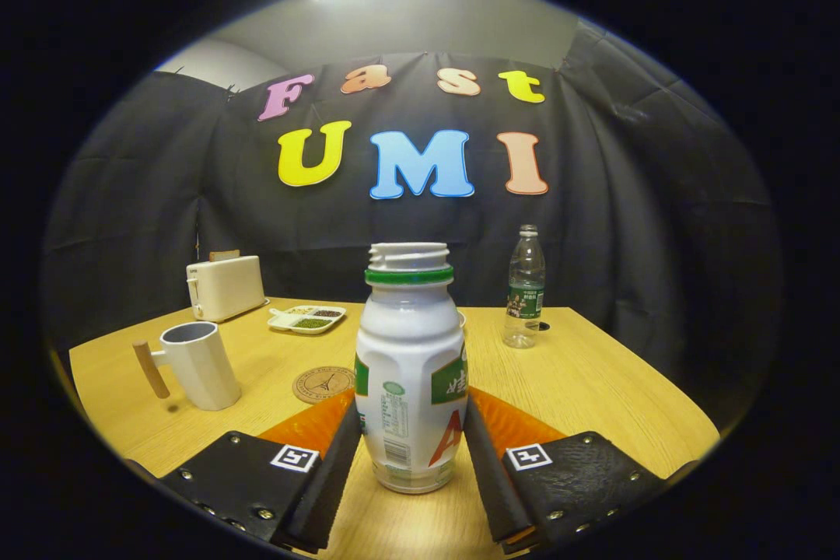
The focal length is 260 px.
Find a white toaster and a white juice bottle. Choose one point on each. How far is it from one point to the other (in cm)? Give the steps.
White toaster: pixel (226, 286), depth ≈ 55.1 cm
White juice bottle: pixel (409, 365), depth ≈ 9.7 cm
Gap in the image plane ≈ 50.6 cm
Depth gap = 55.1 − 9.7 = 45.4 cm
Straight-line distance = √(gap in the image plane² + depth gap²) = √(50.6² + 45.4²) = 68.0 cm
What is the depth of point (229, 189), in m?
0.910
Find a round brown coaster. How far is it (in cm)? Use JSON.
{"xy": [323, 384], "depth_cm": 26.7}
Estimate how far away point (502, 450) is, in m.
0.076
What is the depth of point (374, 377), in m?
0.103
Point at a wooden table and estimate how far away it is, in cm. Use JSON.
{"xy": [596, 389], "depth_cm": 24.0}
